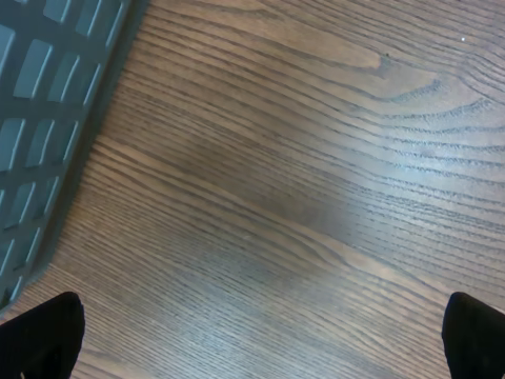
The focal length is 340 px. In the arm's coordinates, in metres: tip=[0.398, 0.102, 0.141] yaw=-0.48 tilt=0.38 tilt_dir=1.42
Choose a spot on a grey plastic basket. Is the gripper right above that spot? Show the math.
Grey plastic basket: pixel (23, 57)
Where the gripper would land: (284, 218)
Offset right in the picture ≈ -0.107 m
Offset up in the picture ≈ 0.084 m
Picture right, in the arm's axes = (cos(yaw), sin(yaw)) = (cos(-0.48), sin(-0.48)) = (0.887, -0.462)
Picture up, in the arm's axes = (-sin(yaw), cos(yaw)) = (0.462, 0.887)
Move = offset right · picture right + offset up · picture up = -0.107 · (0.887, -0.462) + 0.084 · (0.462, 0.887) = (-0.056, 0.124) m
Goal = tip + move = (0.398, 0.102) + (-0.056, 0.124) = (0.342, 0.226) m
Length of the move = √((-0.056)² + 0.124²) = 0.136 m
Lined up (within 0.02 m)? 0.136 ≥ 0.02, so no
